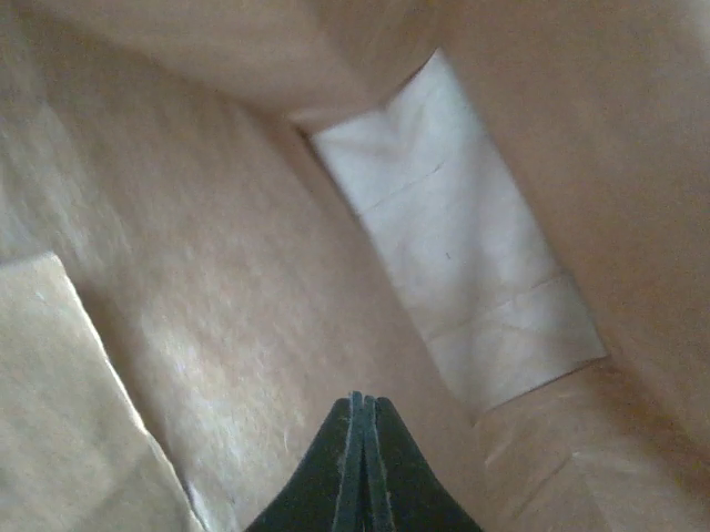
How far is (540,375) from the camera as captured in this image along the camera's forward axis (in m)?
0.203

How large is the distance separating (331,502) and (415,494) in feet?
0.037

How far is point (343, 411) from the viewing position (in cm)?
8.4

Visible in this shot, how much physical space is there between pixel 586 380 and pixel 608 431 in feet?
0.078

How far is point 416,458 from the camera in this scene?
0.220 feet

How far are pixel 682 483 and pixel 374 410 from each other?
0.465 ft

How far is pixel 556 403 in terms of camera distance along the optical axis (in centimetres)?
19.1

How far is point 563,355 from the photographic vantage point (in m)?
0.200

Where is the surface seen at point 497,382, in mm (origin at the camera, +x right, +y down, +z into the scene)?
(72, 56, 211)

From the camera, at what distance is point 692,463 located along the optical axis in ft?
0.504

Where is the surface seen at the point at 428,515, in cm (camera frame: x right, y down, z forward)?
(1.0, 3.1, 5.3)

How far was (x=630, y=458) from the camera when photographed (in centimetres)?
16.4

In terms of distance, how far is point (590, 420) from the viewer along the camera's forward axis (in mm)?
179

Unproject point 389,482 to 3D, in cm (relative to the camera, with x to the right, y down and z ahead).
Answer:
(0.6, 3.0, 6.1)

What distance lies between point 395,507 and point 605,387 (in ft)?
0.545

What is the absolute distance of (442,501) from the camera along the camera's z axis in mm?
56
